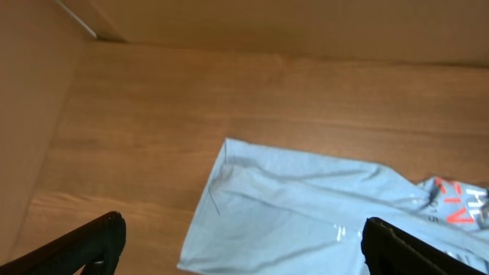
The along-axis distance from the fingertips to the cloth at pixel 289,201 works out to 31.2 centimeters.
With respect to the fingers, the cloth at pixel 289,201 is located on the right.
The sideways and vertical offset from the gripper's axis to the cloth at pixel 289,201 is 8.6 centimeters right and 25.3 centimeters down.
